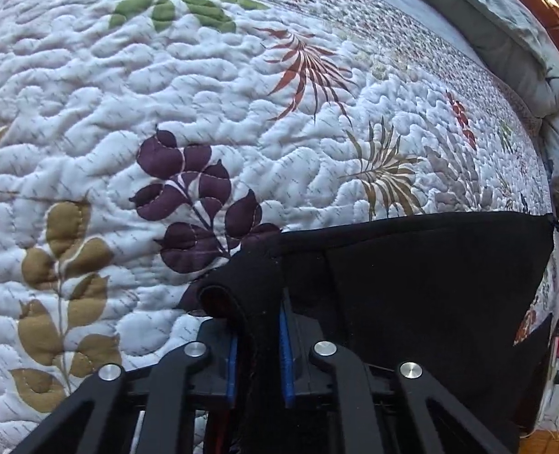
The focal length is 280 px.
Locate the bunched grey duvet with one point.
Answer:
(488, 17)

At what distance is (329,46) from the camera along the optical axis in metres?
0.214

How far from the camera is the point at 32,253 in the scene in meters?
0.083

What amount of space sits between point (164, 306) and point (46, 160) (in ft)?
0.286

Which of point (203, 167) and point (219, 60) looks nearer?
point (203, 167)

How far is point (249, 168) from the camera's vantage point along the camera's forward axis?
5.65 inches

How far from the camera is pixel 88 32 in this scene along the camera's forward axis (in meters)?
0.110

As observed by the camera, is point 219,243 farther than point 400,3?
No

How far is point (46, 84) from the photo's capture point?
9.4 cm

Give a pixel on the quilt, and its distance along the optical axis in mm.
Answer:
[213, 104], 142 mm

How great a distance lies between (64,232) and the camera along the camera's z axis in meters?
0.092

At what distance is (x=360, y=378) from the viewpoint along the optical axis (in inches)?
2.66

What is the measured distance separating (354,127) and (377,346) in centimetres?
15.1

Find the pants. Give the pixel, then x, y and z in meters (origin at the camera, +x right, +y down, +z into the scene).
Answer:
[419,278], at (0.100, 0.036, 0.180)

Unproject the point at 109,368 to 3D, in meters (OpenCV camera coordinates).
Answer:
(-0.049, 0.042, 0.063)

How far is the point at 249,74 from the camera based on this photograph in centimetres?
16.0

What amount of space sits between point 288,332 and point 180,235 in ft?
0.207

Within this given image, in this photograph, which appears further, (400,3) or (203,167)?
(400,3)

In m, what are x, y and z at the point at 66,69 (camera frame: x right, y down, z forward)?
(-0.114, -0.086, 0.101)

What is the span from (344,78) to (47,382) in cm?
27.7
